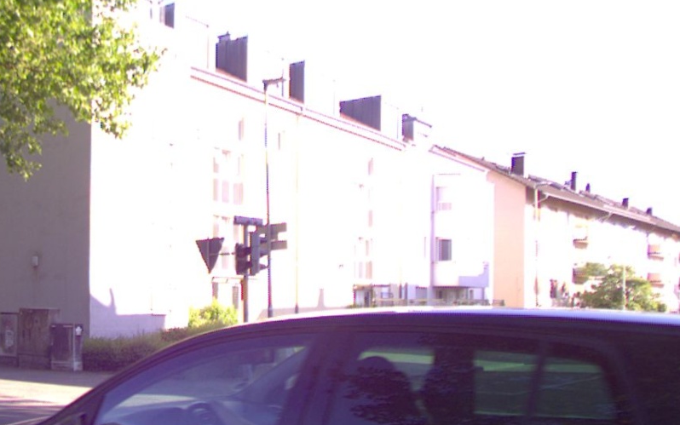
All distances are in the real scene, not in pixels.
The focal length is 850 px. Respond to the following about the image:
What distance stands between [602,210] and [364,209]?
4380cm

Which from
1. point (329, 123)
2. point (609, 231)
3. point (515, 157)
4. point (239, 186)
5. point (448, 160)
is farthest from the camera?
point (609, 231)

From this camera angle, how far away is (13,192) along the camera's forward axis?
26.3 m

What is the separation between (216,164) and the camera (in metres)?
32.9

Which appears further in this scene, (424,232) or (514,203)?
(514,203)

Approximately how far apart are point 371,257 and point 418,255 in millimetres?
6087

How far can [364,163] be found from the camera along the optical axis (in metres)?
43.9

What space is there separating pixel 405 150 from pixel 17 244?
1025 inches

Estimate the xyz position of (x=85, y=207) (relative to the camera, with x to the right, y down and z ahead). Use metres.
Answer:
(-7.56, -0.20, 24.70)

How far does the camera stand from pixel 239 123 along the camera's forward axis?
34.3 meters

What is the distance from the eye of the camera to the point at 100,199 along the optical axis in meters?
25.0

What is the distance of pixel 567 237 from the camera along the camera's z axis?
7368cm

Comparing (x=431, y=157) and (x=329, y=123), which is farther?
(x=431, y=157)

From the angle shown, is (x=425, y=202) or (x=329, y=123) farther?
(x=425, y=202)

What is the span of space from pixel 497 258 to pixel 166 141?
141 ft

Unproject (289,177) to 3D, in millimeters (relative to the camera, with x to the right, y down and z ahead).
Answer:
(-2219, -1477, 37233)

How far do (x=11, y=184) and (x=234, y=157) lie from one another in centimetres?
1034

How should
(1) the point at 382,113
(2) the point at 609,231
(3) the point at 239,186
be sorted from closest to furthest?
(3) the point at 239,186 < (1) the point at 382,113 < (2) the point at 609,231

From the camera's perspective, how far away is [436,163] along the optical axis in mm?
51674

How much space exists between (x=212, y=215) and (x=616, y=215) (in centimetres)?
6038

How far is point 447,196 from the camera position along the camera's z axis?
166 ft

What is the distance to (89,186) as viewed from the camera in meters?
24.7

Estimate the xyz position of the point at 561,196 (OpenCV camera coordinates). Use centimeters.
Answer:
(1699, -105, 7285)
